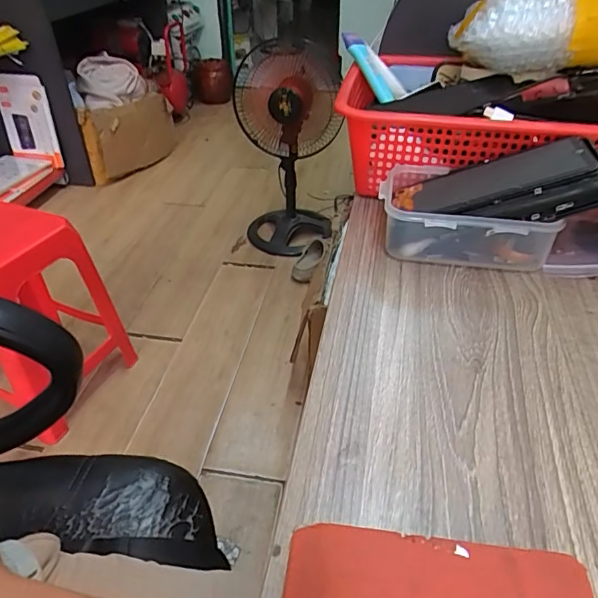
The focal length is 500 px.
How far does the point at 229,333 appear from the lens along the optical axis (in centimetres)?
141.4

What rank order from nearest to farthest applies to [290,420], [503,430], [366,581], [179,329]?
[366,581] → [503,430] → [290,420] → [179,329]

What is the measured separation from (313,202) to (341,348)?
1780 millimetres

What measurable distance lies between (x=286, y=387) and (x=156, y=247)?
34.28 inches

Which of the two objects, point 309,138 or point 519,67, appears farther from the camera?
point 309,138

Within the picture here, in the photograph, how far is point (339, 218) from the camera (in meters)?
1.332

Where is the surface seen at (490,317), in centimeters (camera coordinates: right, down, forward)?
(14.0, 1.3, 36.2)

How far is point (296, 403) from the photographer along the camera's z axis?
123.8 centimetres

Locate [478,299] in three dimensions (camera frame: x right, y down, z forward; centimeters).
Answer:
(13.7, 0.0, 38.0)

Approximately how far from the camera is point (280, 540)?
0.792ft

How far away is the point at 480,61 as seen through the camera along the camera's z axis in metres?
0.461

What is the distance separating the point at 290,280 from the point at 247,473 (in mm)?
677

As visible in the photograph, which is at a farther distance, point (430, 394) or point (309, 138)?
point (309, 138)

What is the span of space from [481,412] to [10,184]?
2148 mm

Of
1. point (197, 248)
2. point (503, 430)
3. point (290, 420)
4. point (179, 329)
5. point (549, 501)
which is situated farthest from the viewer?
point (197, 248)

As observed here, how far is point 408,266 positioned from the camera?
41.4cm

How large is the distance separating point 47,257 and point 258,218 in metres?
0.910

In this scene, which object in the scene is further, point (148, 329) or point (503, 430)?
point (148, 329)

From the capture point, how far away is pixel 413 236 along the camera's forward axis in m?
0.404

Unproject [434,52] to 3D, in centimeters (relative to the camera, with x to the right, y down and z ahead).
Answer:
(15.2, -27.6, 55.5)

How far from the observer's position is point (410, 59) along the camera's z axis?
0.563 meters

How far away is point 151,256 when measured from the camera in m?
1.825

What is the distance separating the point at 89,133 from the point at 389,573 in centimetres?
218.6
